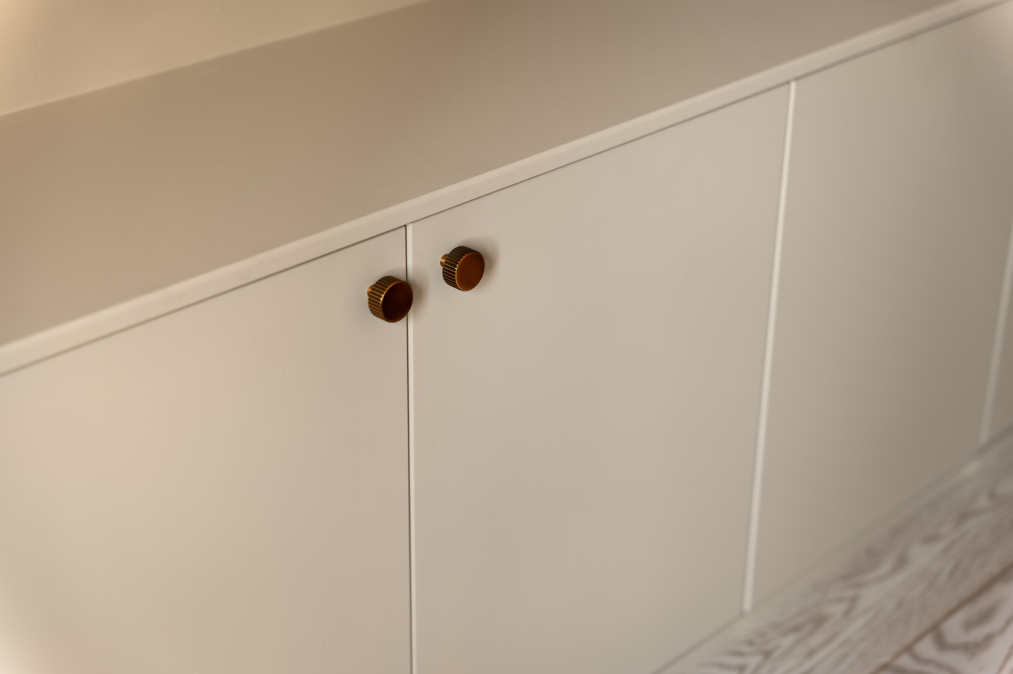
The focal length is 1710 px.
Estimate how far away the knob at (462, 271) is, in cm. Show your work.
Edges: (462, 245), (462, 291)
Physical size: about 3.5 cm
Apparent size = 291 - 245 = 46 px
Distance = focal length * physical size / apparent size = 1710 * 3.5 / 46 = 130.1 cm
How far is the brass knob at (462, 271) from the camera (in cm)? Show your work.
Edges: (462, 245), (462, 290)
Physical size: about 3.5 cm
Apparent size = 290 - 245 = 45 px
Distance = focal length * physical size / apparent size = 1710 * 3.5 / 45 = 133.0 cm
